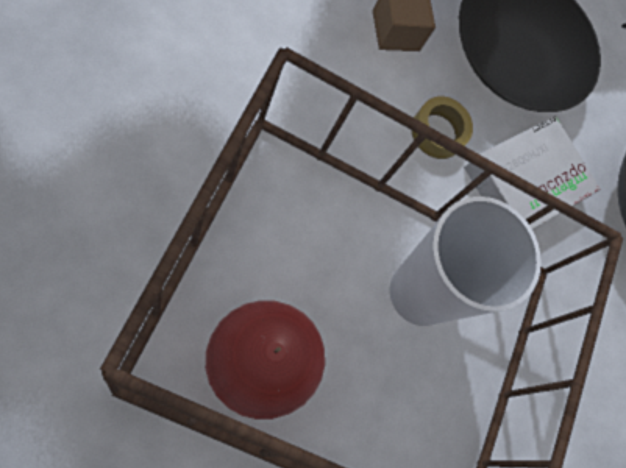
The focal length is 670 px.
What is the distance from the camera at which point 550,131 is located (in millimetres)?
554

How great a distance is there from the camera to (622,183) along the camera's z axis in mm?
538

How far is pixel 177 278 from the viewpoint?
466mm

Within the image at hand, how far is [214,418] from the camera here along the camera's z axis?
34.9 centimetres

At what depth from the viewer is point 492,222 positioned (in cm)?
43.9

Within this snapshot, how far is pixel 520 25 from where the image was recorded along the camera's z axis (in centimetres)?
61.1

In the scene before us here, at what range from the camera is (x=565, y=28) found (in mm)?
606

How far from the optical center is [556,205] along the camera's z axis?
0.44 metres
